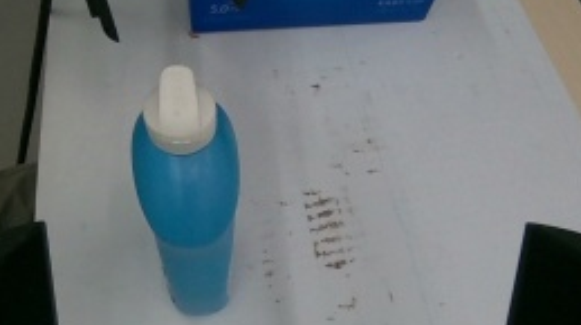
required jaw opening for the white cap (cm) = 3.1
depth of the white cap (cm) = 21.0
